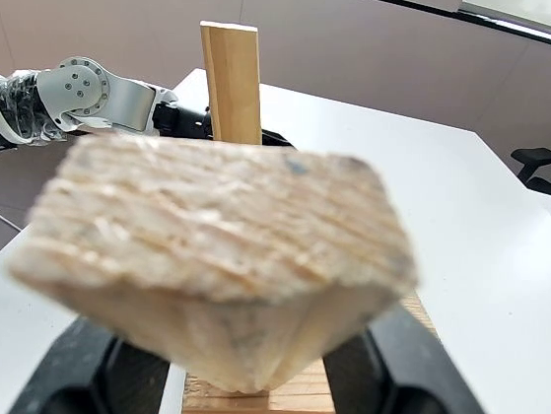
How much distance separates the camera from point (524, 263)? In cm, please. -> 45.6 cm
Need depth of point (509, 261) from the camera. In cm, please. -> 45.2 cm
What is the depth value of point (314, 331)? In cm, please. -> 5.9 cm
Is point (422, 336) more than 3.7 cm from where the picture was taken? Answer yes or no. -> yes
